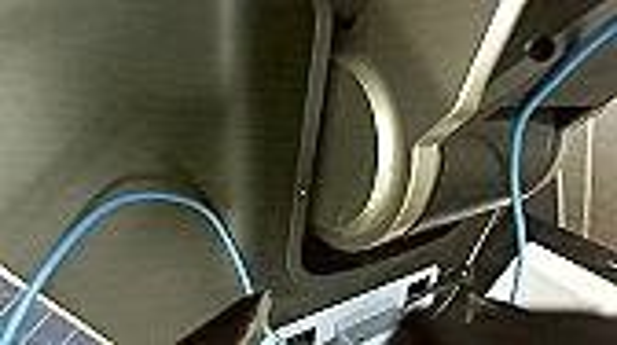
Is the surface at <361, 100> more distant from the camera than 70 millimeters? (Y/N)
Y
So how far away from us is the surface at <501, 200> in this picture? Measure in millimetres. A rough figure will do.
approx. 223 millimeters
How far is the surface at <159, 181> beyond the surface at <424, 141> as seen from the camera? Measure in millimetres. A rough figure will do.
approx. 40 millimeters
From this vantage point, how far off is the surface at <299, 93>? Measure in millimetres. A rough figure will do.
approx. 183 millimeters
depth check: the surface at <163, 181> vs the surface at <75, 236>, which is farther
the surface at <163, 181>
